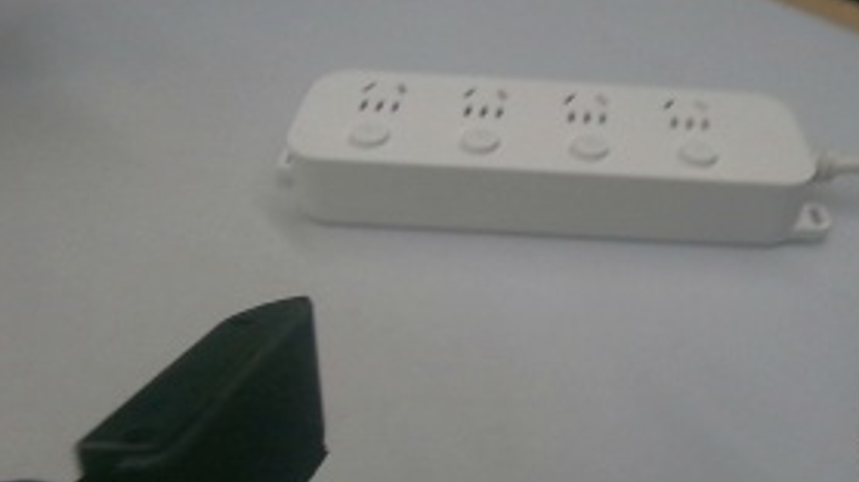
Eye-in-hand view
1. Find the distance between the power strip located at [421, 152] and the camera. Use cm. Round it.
25 cm
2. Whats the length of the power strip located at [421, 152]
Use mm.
197 mm
